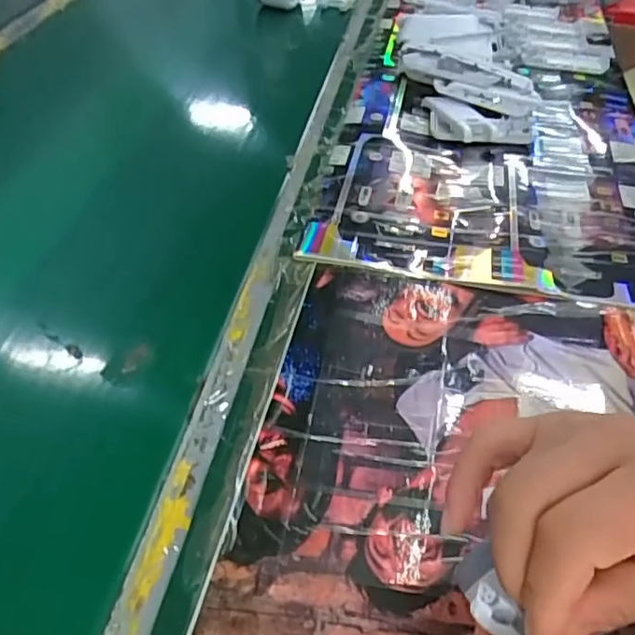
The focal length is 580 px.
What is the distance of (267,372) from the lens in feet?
1.24

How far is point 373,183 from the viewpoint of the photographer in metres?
0.52

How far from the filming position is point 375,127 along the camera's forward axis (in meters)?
0.59

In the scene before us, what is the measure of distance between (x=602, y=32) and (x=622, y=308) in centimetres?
52.9

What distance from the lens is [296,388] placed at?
0.37 meters

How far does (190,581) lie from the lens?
0.29 meters

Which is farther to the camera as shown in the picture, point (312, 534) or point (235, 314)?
point (235, 314)

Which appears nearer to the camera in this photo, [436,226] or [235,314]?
[235,314]

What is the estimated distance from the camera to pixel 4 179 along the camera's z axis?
781 millimetres

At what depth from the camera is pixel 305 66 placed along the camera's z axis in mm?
911

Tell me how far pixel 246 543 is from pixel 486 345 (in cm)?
20.3

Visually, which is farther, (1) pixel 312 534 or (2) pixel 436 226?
(2) pixel 436 226

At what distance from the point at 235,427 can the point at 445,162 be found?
33.8 cm

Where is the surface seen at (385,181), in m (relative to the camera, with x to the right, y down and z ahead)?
(0.061, -0.122, 0.518)

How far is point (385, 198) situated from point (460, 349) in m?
0.17

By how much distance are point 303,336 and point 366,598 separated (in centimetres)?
17.3

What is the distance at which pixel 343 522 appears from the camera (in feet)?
1.02

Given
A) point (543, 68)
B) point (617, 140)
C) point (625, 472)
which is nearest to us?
point (625, 472)

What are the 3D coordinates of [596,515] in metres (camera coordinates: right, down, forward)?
(0.090, 0.064, 0.181)

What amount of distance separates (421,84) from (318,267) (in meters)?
0.33

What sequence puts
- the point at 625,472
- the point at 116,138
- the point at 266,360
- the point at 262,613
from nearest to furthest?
the point at 625,472 < the point at 262,613 < the point at 266,360 < the point at 116,138

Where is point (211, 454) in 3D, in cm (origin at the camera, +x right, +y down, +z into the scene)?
(-6.1, 7.9, 33.9)

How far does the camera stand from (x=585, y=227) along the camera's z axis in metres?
0.48
